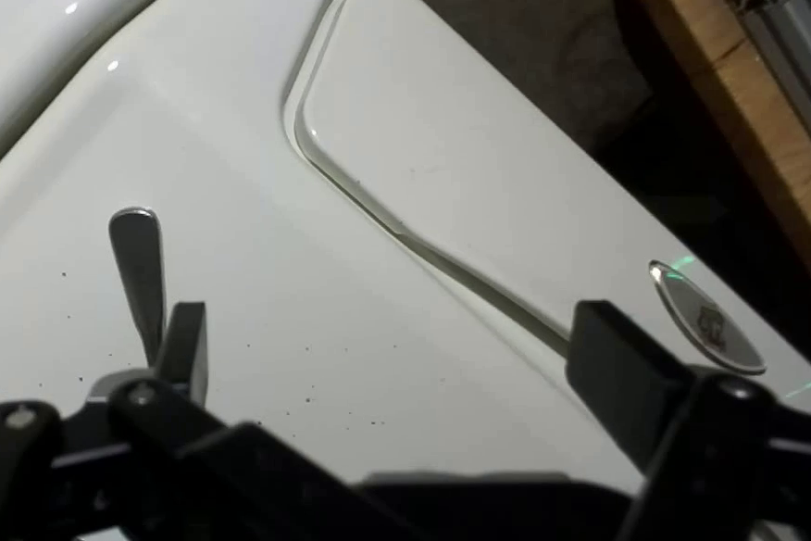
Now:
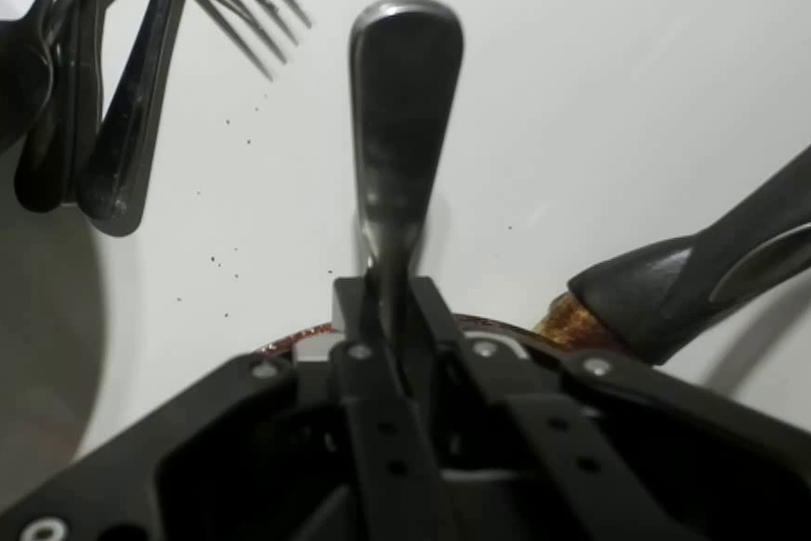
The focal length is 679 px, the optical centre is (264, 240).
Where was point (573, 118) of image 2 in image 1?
out of view
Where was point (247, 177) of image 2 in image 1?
out of view
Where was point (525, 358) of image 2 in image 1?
on the gripper
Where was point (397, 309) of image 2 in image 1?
on the gripper
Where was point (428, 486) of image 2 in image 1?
on the gripper
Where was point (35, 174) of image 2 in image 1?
out of view
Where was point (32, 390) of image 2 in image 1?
out of view
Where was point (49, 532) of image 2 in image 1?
on the gripper
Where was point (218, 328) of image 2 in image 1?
out of view
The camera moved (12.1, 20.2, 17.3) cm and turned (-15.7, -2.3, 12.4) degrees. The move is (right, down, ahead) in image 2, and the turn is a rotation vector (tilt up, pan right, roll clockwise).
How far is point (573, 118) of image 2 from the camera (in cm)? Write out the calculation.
Match in image 1: out of view, so can't triangulate
Estimated depth ~ 22.2 cm
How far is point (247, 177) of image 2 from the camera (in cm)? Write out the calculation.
Match in image 1: out of view, so can't triangulate
Estimated depth ~ 22.5 cm
